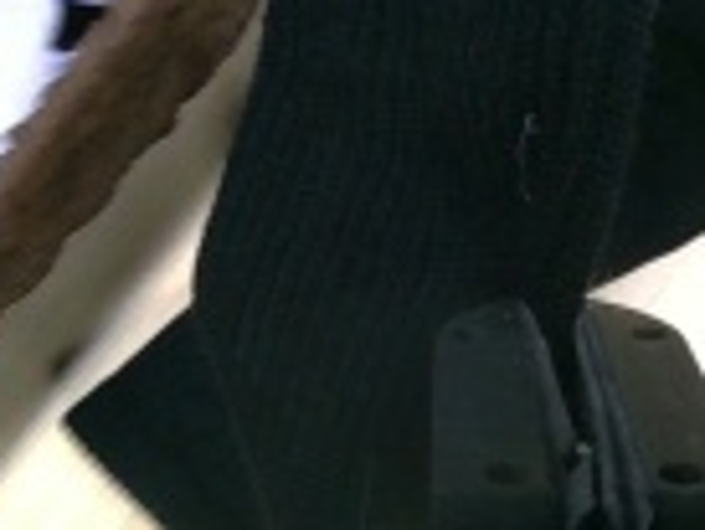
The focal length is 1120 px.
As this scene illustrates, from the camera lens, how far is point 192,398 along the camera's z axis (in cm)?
31.6

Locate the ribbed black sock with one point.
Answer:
[460, 146]

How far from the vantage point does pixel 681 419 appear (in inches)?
3.44

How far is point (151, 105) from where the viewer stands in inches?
10.22

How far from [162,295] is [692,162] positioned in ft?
0.515

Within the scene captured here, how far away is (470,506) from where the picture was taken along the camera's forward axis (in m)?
0.079

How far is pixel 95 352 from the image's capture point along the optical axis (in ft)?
1.049

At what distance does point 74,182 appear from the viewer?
0.245m

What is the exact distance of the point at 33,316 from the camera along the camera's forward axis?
0.317 metres

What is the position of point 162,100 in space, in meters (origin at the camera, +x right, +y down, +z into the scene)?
(-0.044, -0.038, 0.270)

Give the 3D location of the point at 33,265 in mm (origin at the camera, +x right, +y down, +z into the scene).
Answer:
(-77, 0, 282)

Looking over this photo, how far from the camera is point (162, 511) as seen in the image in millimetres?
322
